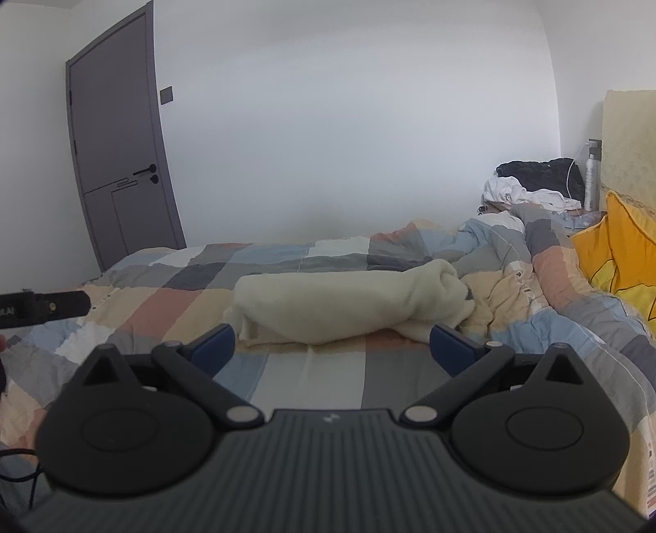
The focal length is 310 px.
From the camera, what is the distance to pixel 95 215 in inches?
65.08

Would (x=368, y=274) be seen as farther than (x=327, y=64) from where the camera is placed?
No

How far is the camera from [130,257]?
1.125 m

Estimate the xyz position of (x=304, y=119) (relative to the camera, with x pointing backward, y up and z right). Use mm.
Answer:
(-1280, 609, -123)

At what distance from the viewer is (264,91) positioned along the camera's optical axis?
1.247 meters

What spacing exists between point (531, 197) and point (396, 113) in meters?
0.666

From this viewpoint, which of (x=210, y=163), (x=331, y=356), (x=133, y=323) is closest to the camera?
(x=331, y=356)

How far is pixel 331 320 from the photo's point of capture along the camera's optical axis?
486 mm

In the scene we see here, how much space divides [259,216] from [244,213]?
82 millimetres

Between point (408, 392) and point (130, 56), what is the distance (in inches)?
81.03

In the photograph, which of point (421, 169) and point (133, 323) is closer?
point (133, 323)

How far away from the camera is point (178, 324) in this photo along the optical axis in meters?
0.619

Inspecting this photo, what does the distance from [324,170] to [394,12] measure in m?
0.832

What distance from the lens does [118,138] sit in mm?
1427

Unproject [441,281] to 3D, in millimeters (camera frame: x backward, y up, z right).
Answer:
(-476, -44, 178)

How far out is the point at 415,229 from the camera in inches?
35.25

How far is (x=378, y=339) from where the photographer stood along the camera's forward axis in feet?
1.655

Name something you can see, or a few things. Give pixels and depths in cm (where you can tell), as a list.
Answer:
- cream fleece garment (340,306): 48.4 cm
- spray bottle (591,180)
- rumpled checked duvet (533,254): 64.7 cm
- grey door (119,163): 148.6 cm
- checked bed cover (311,376): 43.7 cm
- yellow pillow (618,250)
